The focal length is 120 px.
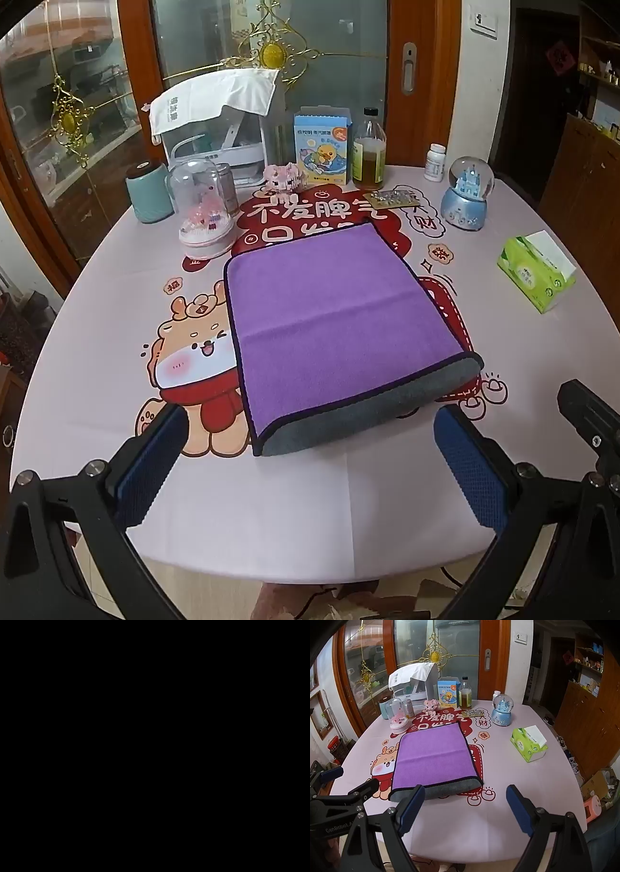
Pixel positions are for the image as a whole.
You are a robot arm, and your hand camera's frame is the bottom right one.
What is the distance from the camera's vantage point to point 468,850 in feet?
0.72

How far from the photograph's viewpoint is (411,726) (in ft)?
1.85

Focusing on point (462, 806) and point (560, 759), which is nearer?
point (462, 806)

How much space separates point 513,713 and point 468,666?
17.14 inches

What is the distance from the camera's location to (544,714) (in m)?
2.28

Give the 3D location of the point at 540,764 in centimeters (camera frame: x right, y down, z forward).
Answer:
(29.4, 4.3, 40.0)

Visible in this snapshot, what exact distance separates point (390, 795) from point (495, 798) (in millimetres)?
314

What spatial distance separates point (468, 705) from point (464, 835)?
0.62 meters

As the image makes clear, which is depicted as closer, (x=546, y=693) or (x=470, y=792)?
(x=470, y=792)

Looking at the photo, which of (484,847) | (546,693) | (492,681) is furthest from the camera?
(546,693)

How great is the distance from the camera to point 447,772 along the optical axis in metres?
0.38

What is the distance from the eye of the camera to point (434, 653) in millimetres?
559

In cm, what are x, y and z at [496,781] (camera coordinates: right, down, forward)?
(9.7, 8.8, 35.7)

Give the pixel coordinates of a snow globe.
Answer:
(501,711)

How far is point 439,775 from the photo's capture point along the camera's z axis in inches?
14.52

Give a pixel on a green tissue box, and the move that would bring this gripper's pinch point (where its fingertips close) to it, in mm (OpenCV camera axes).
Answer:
(529, 744), offset (230, -69, 252)

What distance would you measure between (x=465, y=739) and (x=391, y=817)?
1.417ft

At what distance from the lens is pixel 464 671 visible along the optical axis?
0.68 metres

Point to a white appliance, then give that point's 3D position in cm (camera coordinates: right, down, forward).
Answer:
[414,678], at (-28.0, -41.5, 51.6)

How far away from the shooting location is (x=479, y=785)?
33.5cm
